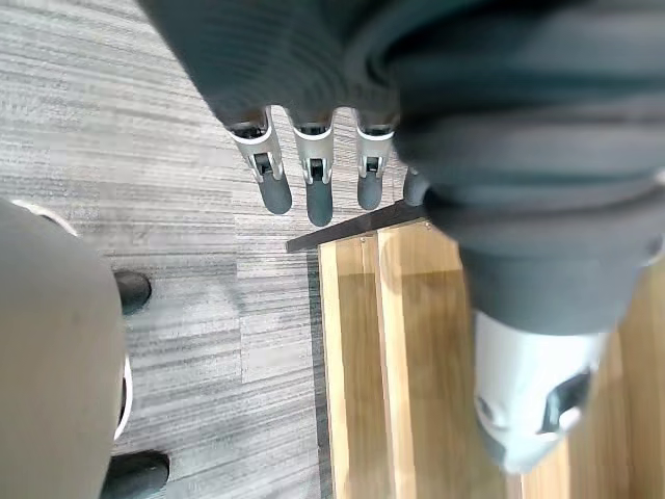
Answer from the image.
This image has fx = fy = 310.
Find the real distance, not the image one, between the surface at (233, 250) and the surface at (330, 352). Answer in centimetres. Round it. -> 26 centimetres
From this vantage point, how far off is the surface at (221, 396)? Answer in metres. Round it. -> 0.55 metres
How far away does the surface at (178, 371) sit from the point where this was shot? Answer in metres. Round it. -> 0.52 metres
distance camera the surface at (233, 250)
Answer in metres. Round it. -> 0.58 metres
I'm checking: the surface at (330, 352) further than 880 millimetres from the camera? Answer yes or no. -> no
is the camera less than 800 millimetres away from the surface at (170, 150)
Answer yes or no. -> yes
